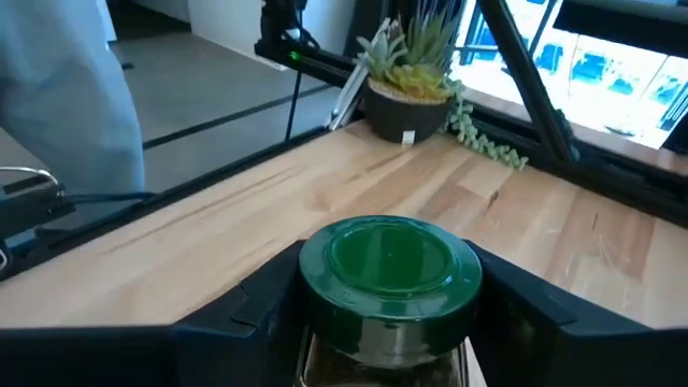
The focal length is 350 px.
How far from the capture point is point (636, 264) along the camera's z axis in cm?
27.5

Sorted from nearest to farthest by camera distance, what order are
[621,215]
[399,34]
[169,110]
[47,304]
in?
[47,304] → [621,215] → [399,34] → [169,110]

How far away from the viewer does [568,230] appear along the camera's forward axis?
30.2 centimetres

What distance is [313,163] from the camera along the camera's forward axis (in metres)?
0.35

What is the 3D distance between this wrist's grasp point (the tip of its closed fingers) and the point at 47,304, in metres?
0.21

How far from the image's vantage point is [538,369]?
0.06 metres

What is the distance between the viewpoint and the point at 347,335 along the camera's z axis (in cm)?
7.9

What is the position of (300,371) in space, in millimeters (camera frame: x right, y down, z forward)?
(-12, 44, 86)

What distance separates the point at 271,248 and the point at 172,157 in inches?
59.14

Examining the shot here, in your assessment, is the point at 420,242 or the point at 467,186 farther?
the point at 467,186

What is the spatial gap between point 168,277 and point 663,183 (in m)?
0.45

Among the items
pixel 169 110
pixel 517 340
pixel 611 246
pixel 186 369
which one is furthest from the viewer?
pixel 169 110

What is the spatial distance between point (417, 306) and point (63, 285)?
0.773 ft

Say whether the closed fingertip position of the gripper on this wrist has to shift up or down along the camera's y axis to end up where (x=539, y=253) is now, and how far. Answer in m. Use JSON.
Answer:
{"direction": "down", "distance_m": 0.028}

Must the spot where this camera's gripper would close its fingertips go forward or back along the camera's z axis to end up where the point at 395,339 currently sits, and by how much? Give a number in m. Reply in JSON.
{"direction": "back", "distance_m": 0.032}

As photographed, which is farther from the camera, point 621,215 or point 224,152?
point 224,152

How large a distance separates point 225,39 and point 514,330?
120.25 inches

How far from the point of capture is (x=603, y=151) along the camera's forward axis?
1.273 feet

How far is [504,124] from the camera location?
1.381ft

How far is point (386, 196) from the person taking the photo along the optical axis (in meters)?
0.32

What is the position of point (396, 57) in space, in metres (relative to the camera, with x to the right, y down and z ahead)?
(0.048, -0.146, 0.369)

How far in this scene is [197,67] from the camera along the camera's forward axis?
7.826 ft

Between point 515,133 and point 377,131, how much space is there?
0.533ft

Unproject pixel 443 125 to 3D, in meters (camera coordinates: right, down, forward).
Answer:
(0.107, -0.080, 0.400)

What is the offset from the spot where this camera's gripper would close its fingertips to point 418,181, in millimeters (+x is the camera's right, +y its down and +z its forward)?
(56, -32, 232)

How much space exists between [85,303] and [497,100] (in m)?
0.47

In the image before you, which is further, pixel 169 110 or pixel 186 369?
pixel 169 110
